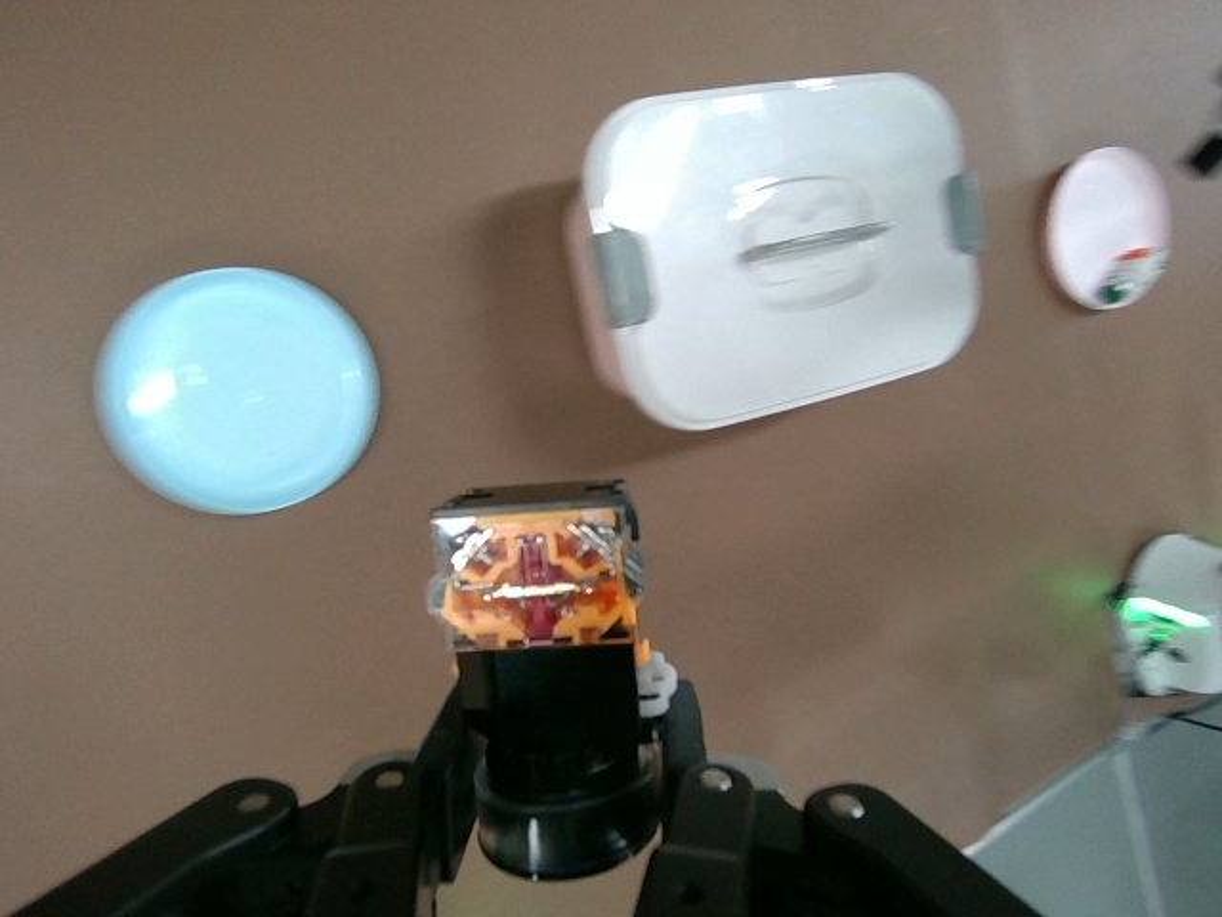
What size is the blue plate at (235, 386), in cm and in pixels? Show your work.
Physical size: about 18.6 cm
Opposite edges: (236, 268), (236, 512)
Apparent size = 512 - 268 = 244 px
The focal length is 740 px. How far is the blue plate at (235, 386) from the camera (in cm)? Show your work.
Distance = focal length * physical size / apparent size = 740 * 18.6 / 244 = 56.4 cm
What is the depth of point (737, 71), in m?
0.694
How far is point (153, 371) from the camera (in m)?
0.549
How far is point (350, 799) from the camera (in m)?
0.113
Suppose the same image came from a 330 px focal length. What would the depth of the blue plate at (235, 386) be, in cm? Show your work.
Distance = focal length * physical size / apparent size = 330 * 18.6 / 244 = 25.2 cm
